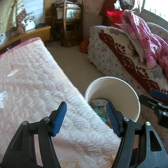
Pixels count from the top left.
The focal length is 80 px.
### Measure how far the spot at x=109, y=147 and the pink quilted mattress @ x=26, y=80 are from each other. Answer in inches. Return JSON.
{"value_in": 12.3}

### Please compare the spot at x=103, y=145 and the pink quilted mattress @ x=26, y=80 and say which is nearer to the camera. Return JSON.
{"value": "spot at x=103, y=145"}

### Which one is closer to the lens, the spot at x=59, y=139 or the spot at x=22, y=100, in this image? Return JSON.
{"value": "spot at x=59, y=139"}

### Estimate how far from the lens the spot at x=47, y=106 is. Answer in inches. Return JSON.
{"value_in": 7.2}

